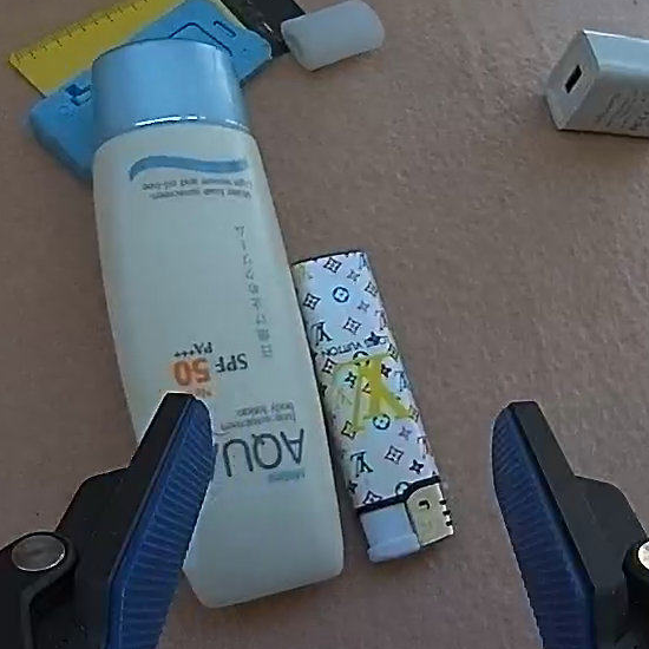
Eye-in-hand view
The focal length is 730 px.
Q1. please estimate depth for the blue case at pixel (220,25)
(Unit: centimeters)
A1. 23.6

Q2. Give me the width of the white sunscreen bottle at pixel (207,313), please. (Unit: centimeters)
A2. 4.5

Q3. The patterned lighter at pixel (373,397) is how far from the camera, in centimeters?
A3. 17.9

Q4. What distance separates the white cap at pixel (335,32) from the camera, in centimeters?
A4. 24.0

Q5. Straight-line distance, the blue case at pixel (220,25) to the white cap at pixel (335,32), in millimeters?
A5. 39

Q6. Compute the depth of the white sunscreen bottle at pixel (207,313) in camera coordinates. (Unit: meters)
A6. 0.162

